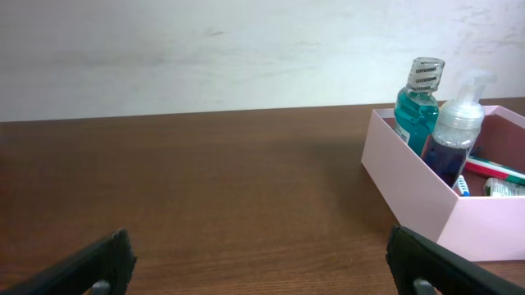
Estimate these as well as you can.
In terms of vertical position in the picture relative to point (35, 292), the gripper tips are further up.
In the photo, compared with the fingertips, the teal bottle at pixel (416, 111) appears higher.
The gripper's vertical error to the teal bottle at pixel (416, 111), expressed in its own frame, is 0.9 inches down.
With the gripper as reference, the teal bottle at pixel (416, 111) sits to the right.
